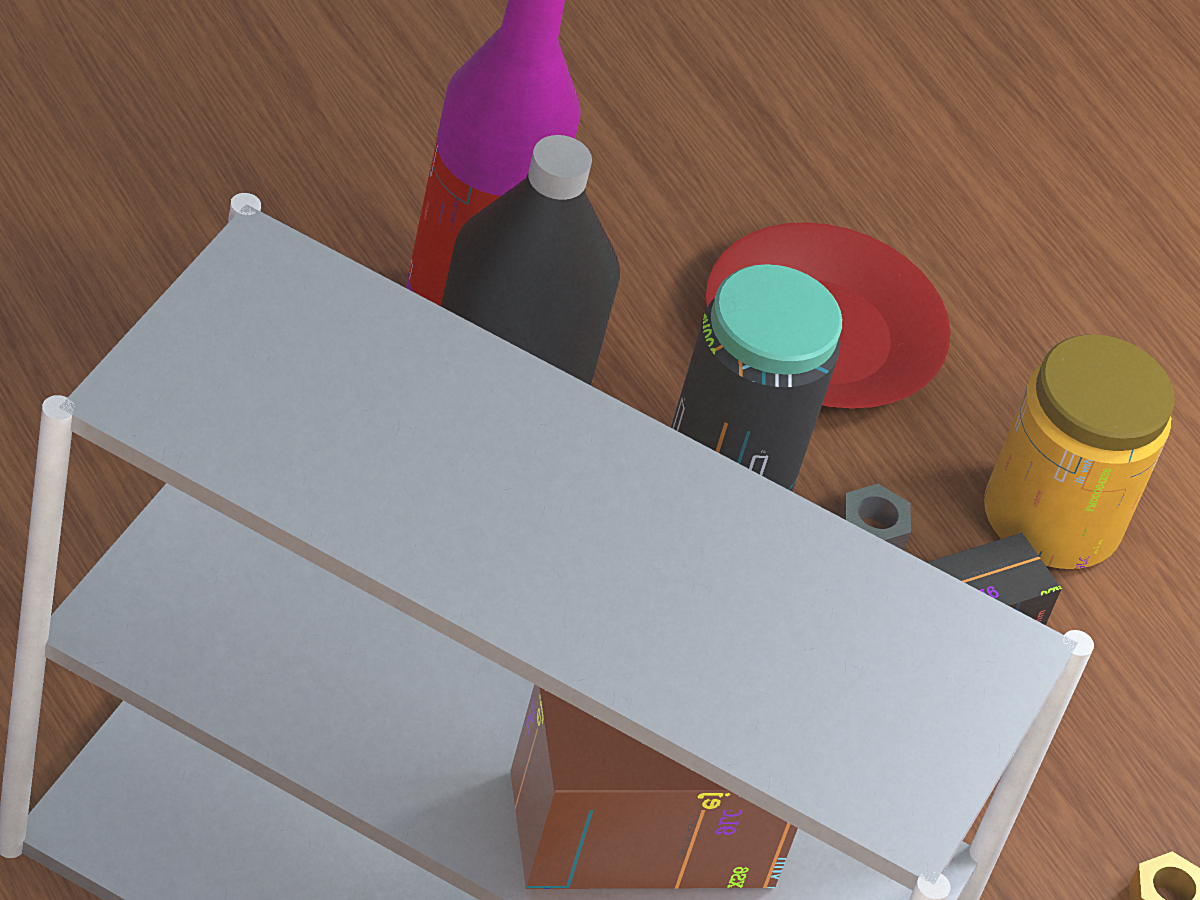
Input: Distance from the spot at pixel (738, 435) to the jar at (761, 370) (cm)?
Output: About 5 centimeters
Input: Is the jar at (761, 370) or is the spot at pixel (870, 712) the farther one from the camera?
Output: The jar at (761, 370)
Input: For this image, is the spot at pixel (750, 704) less than 70 centimeters away from the camera? Answer yes or no.
Output: No
Input: Let me know whether the spot at pixel (589, 542) is farther from the camera than 100 centimeters. Answer yes or no.
Output: Yes
Input: Camera distance of the nut at (880, 511) (cm)?
Output: About 220 centimeters
Input: closer to camera: the spot at pixel (635, 560) or the spot at pixel (738, 435)?
Output: The spot at pixel (635, 560)
Input: Check whether the distance from the camera to the spot at pixel (1039, 370) is below 320 centimeters. Answer yes or no.
Output: Yes
Input: The spot at pixel (750, 704) from the nut at (880, 511), distance (cm)?
Output: About 56 centimeters
